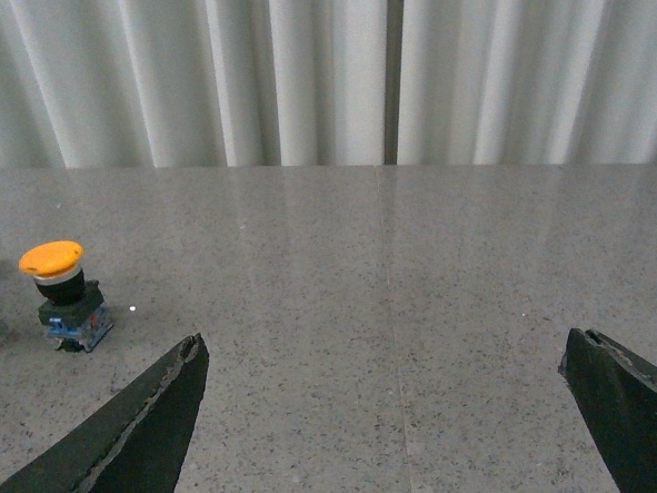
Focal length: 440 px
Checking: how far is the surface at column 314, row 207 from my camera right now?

547 mm

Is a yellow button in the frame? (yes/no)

Yes

